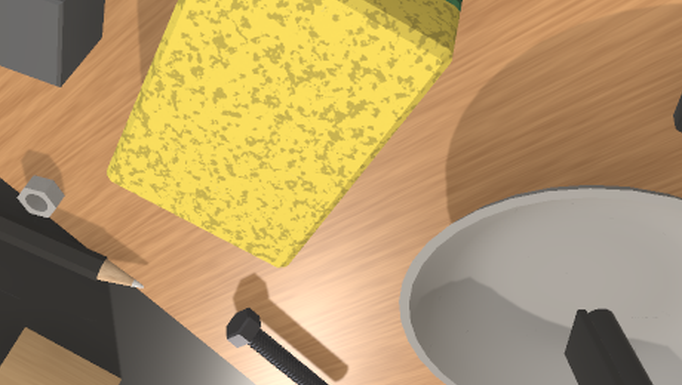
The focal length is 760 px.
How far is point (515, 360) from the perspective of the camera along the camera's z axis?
0.258 metres

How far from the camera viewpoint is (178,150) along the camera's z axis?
0.645 feet

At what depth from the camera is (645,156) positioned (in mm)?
203

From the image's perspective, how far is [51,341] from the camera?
333 mm

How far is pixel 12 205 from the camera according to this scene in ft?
0.898

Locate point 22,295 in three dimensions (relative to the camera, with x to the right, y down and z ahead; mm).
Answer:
(-134, 44, 313)

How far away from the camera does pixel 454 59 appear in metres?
0.195

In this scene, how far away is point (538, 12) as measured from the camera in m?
0.182

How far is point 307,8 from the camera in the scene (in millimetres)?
160

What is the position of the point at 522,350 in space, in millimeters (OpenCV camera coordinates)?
(59, 52, 257)

